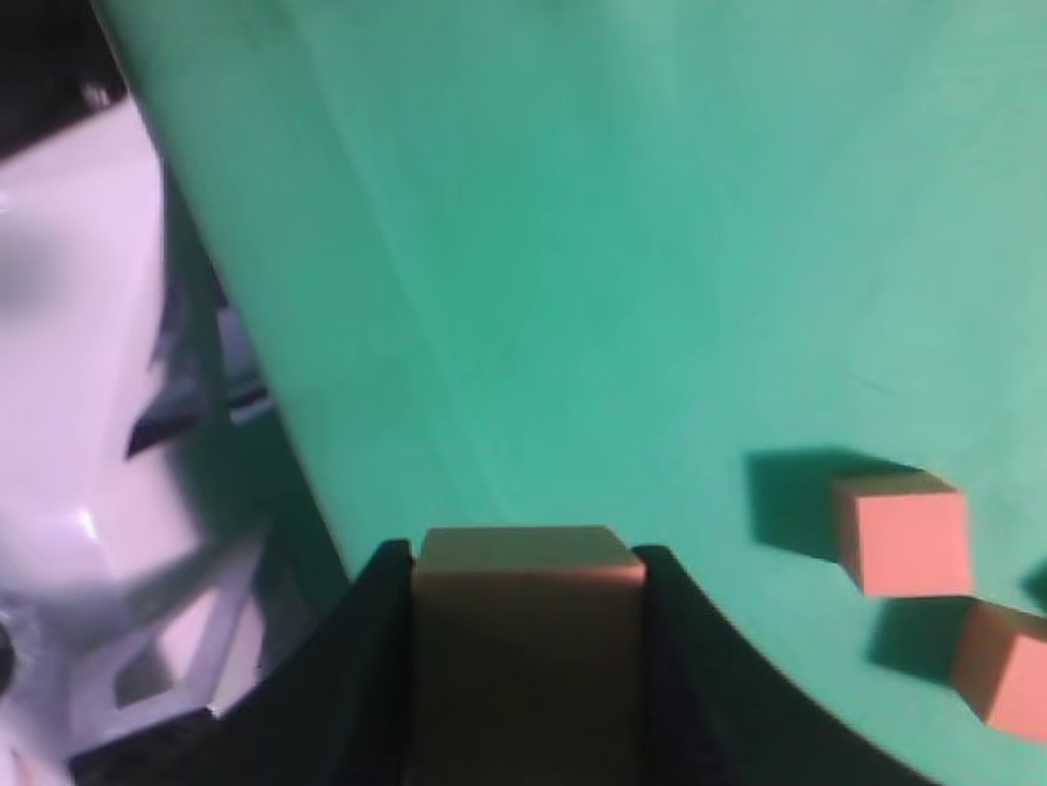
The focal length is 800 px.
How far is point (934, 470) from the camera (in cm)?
25.5
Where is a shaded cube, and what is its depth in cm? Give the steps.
Position in the image: (1002, 659)
Endpoints: (999, 606), (999, 729)
Size in the image = 729 - 606 = 123 px
Real size ≈ 3.6 cm
Depth = focal length * real size / size in the image = 800 * 3.6 / 123 = 23.4 cm
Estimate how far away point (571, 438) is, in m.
0.271
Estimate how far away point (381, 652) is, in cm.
9.1
